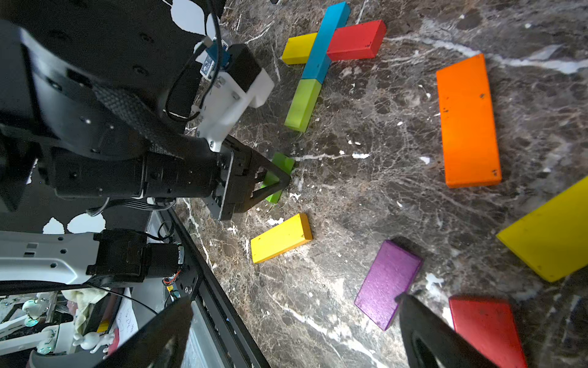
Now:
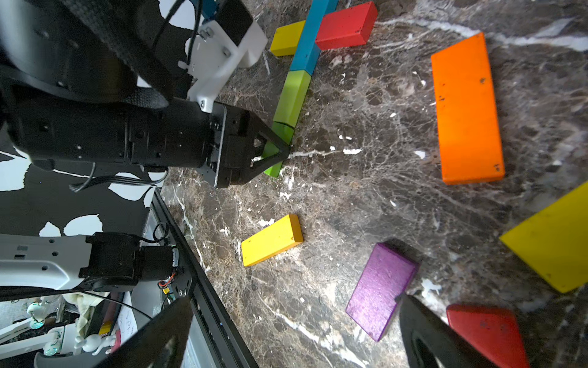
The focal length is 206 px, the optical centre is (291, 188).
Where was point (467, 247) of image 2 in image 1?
[467, 244]
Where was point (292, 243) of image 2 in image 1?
[302, 241]
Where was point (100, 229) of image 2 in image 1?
[104, 226]
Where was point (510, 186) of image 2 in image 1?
[506, 190]
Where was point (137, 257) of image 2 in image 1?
[144, 254]
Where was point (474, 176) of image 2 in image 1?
[474, 180]
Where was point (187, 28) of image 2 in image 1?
[197, 33]
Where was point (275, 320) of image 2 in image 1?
[283, 314]
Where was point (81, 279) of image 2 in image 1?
[88, 276]
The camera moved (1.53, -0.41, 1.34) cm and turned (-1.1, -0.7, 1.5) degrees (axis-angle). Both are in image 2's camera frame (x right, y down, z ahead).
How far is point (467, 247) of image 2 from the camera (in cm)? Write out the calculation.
Match in image 1: (467, 244)
Lens distortion: small
Corrected for the turn = (467, 244) rotated by (1.1, 0.7, -1.5) degrees = (472, 236)
Shift in y = 236 − 247 = -11 px
Pixels from centre = 236 − 188 = 48 px
Depth = (focal length × move down − pixels from centre × move ahead) / shift = (206 × (-0.41) − 48 × 1.34) / (-11) = (-84.46 − 64.32) / (-11) = -148.78 / (-11) = 13.5 cm
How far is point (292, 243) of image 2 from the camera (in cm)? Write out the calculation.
Match in image 1: (302, 241)
Lens distortion: small
Corrected for the turn = (302, 241) rotated by (1.1, 0.7, -1.5) degrees = (306, 237)
Shift in x = 306 − 292 = 14 px
Pixels from centre = 306 − 291 = 15 px
Depth = (focal length × move right − pixels from centre × move ahead) / shift = (206 × 1.53 − 15 × 1.34) / 14 = (315.18 − 20.1) / 14 = 295.08 / 14 = 21.1 cm
